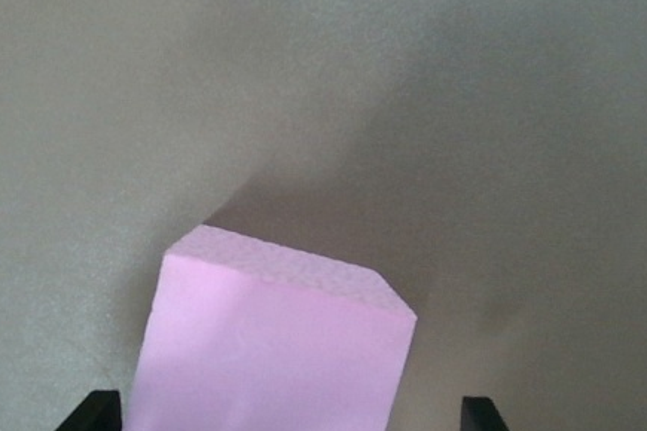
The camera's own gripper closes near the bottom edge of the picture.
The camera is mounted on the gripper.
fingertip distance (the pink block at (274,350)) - 46 millimeters.
